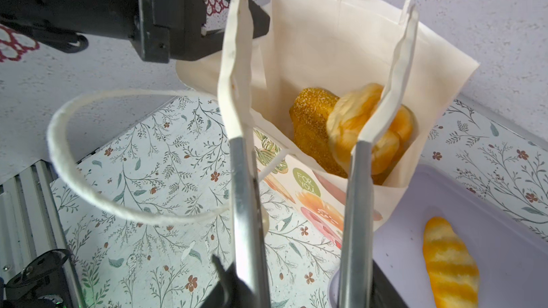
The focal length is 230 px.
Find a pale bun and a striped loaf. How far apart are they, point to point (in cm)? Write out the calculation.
Pale bun: pixel (354, 121), depth ~ 21.4 cm
Striped loaf: pixel (451, 270), depth ~ 29.4 cm
Gap in the image plane ~ 22.7 cm
Depth gap = 29.4 - 21.4 = 8.0 cm
Straight-line distance = sqrt(gap in the image plane**2 + depth gap**2) = sqrt(22.7**2 + 8.0**2) = 24.1 cm
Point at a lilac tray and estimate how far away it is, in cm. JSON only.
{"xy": [543, 278], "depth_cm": 30.7}
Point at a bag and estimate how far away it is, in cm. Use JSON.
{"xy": [333, 34], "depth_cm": 24.6}
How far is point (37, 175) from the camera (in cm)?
46.2
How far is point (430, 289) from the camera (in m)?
0.314
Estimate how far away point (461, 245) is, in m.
0.307
